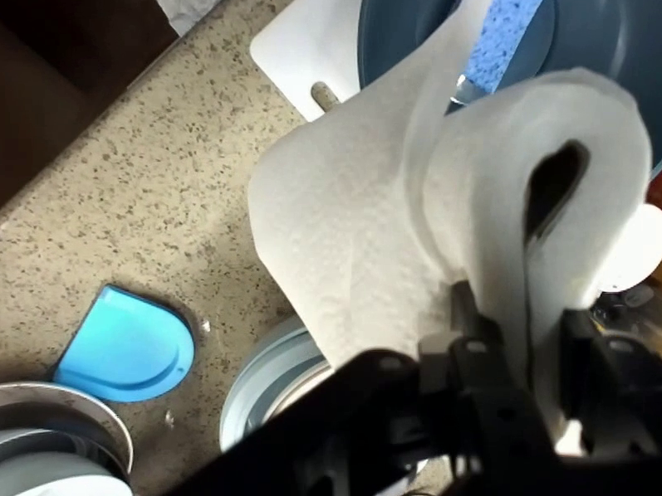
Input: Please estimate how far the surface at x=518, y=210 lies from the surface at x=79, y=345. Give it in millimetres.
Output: about 512 mm
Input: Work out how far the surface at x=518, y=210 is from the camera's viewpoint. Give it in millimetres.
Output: about 153 mm
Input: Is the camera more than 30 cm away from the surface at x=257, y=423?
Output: yes
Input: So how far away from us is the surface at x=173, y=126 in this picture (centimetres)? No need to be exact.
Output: about 52 cm
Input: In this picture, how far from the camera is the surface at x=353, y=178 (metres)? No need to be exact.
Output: about 0.20 m
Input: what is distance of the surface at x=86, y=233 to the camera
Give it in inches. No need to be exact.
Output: about 21 in
